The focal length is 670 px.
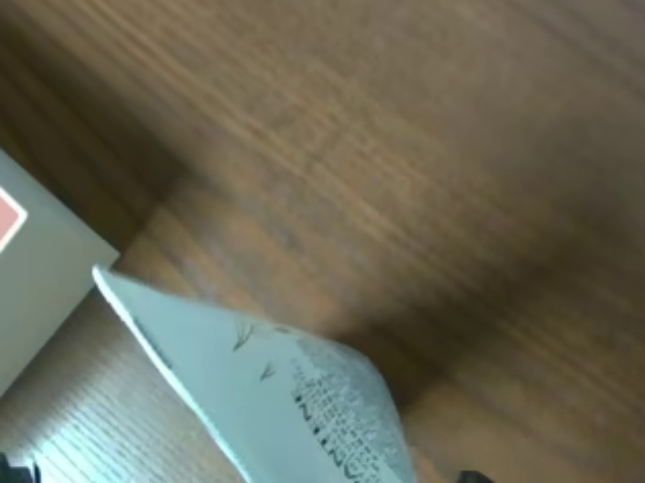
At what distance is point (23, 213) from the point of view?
0.207m

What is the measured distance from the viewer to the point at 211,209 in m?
0.299

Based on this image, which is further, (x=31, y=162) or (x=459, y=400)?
(x=31, y=162)

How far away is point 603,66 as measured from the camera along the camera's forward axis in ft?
1.006

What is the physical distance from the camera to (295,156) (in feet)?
0.993

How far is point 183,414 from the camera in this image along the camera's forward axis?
0.283 metres

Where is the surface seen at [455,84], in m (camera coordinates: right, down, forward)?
(0.058, -0.069, 0.307)

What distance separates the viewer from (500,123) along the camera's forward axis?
0.994 ft

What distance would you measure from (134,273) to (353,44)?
0.144 metres

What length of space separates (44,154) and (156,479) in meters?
0.160

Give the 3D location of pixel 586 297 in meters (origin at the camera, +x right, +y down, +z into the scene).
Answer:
(0.108, 0.024, 0.289)

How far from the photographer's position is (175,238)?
297 millimetres

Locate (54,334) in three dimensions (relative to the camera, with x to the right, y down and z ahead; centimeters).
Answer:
(-12.3, 4.3, 29.0)

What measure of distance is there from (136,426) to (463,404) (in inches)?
5.55

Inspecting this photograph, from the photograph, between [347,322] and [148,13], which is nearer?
[347,322]

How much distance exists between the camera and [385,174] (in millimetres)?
300

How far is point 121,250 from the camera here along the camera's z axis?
297mm

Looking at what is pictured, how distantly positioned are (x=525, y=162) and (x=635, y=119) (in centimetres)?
4.9

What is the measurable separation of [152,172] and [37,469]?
14.4 centimetres

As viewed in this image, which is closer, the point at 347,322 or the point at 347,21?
the point at 347,322

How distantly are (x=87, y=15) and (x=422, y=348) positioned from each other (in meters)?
0.223
